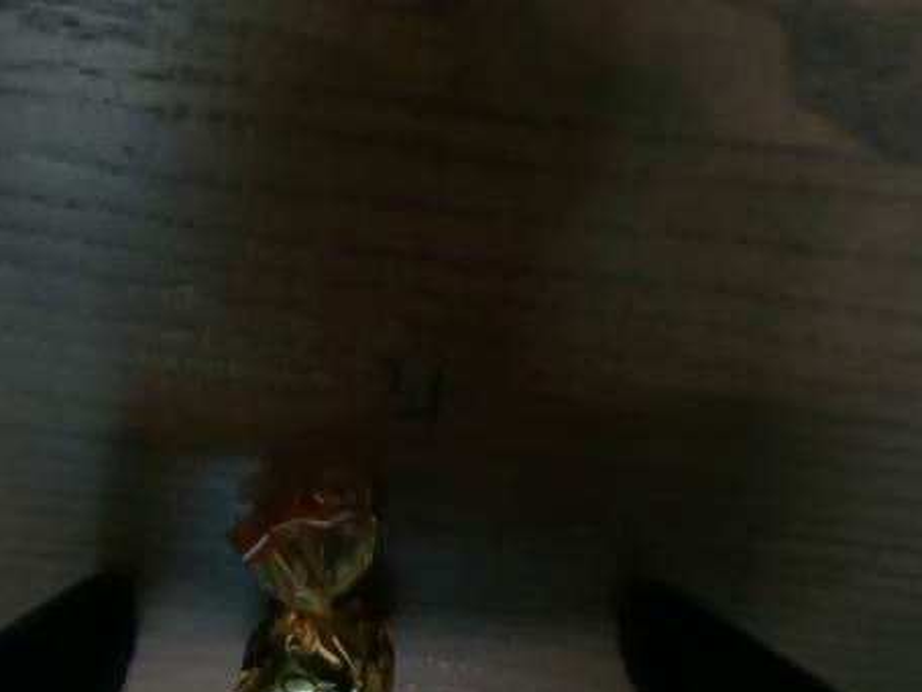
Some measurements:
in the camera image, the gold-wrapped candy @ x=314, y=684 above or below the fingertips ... below
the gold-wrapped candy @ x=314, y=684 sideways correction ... 9 millimeters to the left
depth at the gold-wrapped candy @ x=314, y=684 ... 81 millimeters
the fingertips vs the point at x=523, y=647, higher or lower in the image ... higher
